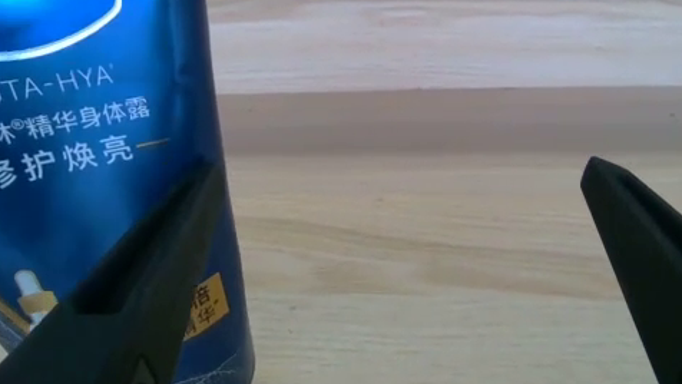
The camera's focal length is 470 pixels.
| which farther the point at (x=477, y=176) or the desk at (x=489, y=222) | the point at (x=477, y=176) |
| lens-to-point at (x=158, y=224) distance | 99 mm |
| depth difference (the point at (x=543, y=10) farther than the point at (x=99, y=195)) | 299 mm |
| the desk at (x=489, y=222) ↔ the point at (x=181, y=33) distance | 223 mm |
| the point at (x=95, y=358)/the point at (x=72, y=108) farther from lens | the point at (x=72, y=108) |
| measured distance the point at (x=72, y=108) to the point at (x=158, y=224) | 34 mm |
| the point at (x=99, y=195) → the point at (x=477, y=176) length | 265 mm |
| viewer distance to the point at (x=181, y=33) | 110 mm |
